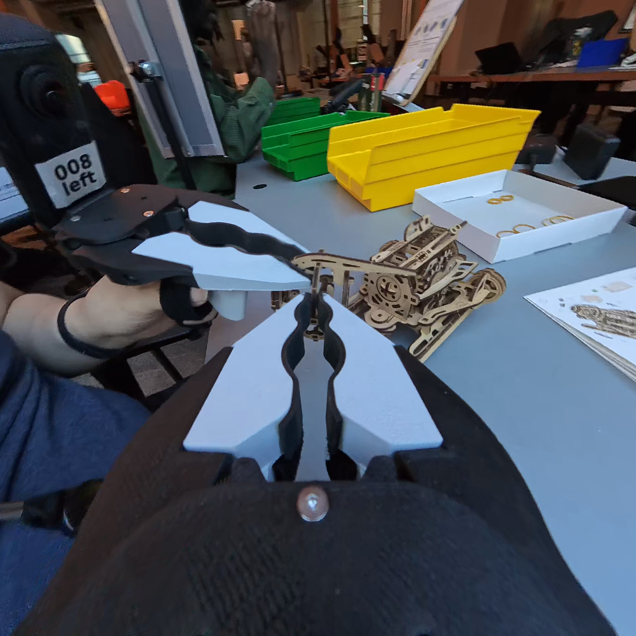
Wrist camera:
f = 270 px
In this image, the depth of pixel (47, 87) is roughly 5.0 inches.
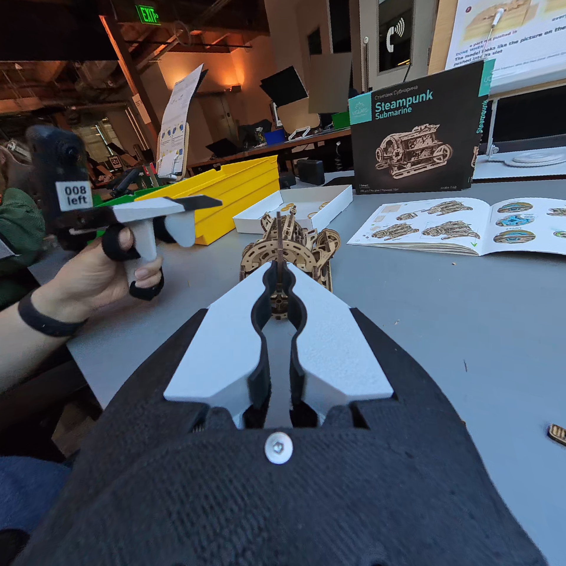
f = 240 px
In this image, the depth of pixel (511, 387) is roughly 5.9 inches.
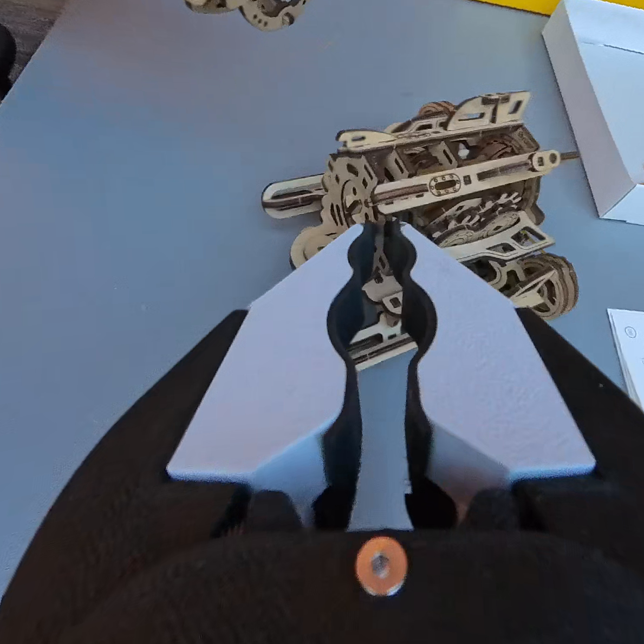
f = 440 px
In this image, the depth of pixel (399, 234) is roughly 4.7 inches.
